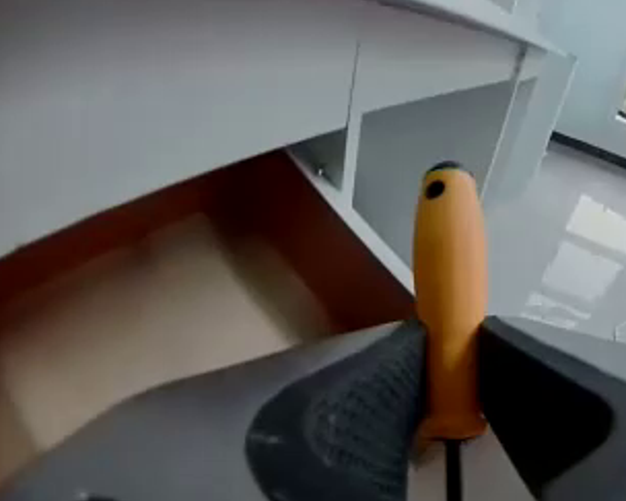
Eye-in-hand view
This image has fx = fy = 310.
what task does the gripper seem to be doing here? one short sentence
It seems to be putting a screwdriver into an open drawer or taking it out.
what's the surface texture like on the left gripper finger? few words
bumpy, ridged black surface
I want to know how far the spot at pixel (546,106) is from the camera. [cm]
Depth: 104.3 cm.
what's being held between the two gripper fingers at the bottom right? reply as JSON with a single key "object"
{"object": "screwdriver"}
Report the depth value at the screwdriver near (449,291). [cm]
Its depth is about 9.7 cm.
